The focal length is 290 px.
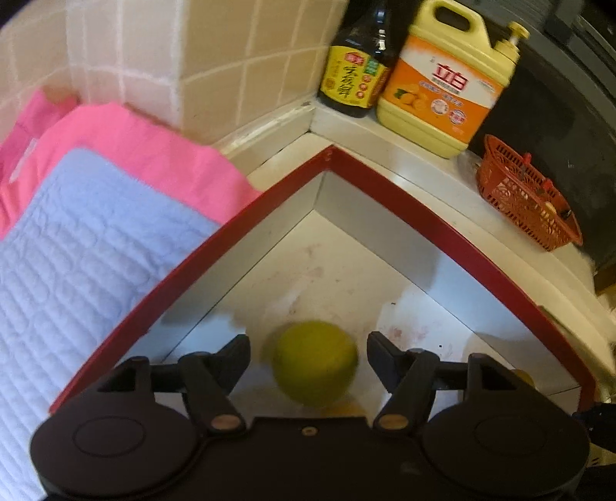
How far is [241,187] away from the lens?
20.6 centimetres

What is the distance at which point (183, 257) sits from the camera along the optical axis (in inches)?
7.27

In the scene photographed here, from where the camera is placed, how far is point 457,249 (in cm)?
16.9

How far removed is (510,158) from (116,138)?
0.521 meters

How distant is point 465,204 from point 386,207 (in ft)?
0.840

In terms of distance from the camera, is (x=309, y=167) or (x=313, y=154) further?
(x=313, y=154)

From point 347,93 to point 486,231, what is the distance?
28.5 cm

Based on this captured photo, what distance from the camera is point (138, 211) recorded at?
0.182m

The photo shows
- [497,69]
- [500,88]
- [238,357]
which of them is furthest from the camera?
[500,88]

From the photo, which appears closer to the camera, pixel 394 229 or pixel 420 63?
pixel 394 229

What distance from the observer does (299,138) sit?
0.373m

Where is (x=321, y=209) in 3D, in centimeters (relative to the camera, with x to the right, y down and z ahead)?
(1.0, -4.8, 22.2)

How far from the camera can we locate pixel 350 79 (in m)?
0.312

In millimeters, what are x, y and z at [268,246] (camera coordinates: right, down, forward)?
(-27, -16, 195)

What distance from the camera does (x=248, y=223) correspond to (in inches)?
5.83

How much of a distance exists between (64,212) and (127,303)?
0.383ft

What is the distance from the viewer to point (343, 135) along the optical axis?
37.3 cm

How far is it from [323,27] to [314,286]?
306 millimetres

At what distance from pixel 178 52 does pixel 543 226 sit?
0.460m

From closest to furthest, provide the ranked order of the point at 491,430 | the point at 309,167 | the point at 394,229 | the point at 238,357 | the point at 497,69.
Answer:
1. the point at 491,430
2. the point at 238,357
3. the point at 309,167
4. the point at 394,229
5. the point at 497,69

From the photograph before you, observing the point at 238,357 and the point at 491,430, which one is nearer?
the point at 491,430

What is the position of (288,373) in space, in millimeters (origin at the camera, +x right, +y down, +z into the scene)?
(-9, 49, 132)

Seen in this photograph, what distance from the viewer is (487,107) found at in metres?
0.277
